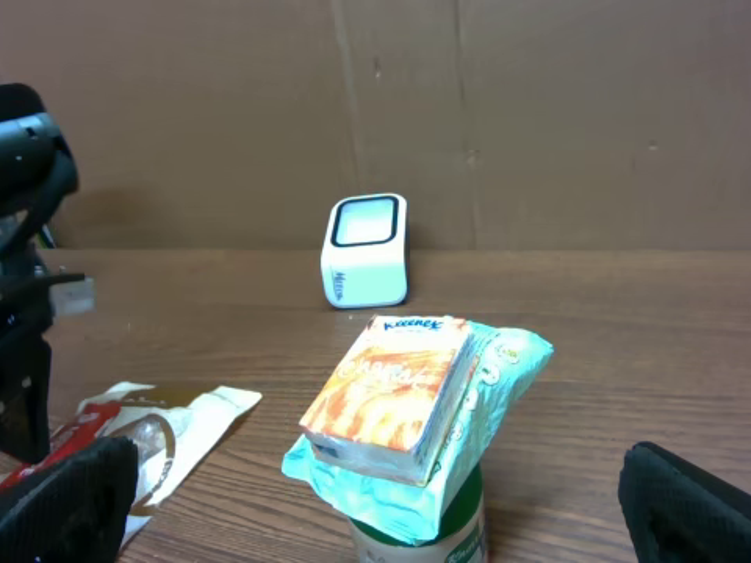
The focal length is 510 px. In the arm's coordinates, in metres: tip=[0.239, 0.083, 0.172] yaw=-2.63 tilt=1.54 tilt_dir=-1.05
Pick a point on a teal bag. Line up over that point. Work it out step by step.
Teal bag: at (396, 507)
Where the gripper would land: below the picture
Offset right in the picture ≈ -0.008 m
Offset up in the picture ≈ 0.068 m
Picture right, in the arm's axes = (cos(yaw), sin(yaw)) = (cos(-2.63), sin(-2.63)) = (-0.872, -0.490)
Picture up, in the arm's axes = (-sin(yaw), cos(yaw)) = (0.490, -0.872)
Move = offset right · picture right + offset up · picture up = -0.008 · (-0.872, -0.490) + 0.068 · (0.490, -0.872) = (0.040, -0.055) m
Target = tip + move = (0.239, 0.083) + (0.040, -0.055) = (0.279, 0.028) m
Length of the move = √(0.040² + (-0.055)²) = 0.068 m
Lined up before the move (within 0.02 m)? 0.068 ≥ 0.02, so no
